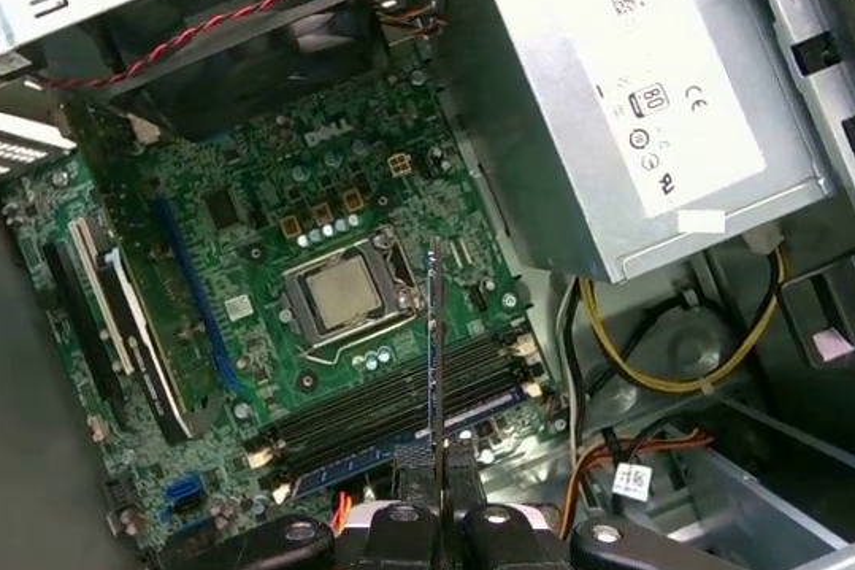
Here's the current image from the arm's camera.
**Question:** How much is the width of the CPU socket (cm)? A rough figure will do. Tell me briefly.
**Answer:** The true width of the CPU socket is 7 cm.

**Question:** Let me check the distance from the motherboard at [230, 281] to the CPU socket at [354, 292]. Measure in cm. A rough figure will do. Use a full sentence.
**Answer:** The vector from the motherboard at [230, 281] to the CPU socket at [354, 292] has a length of 7 cm.

**Question:** What's the distance to the CPU socket from the camera position (cm)? A rough figure will do. Use a full sentence.
**Answer:** The distance between the lens and the CPU socket is 34 cm.

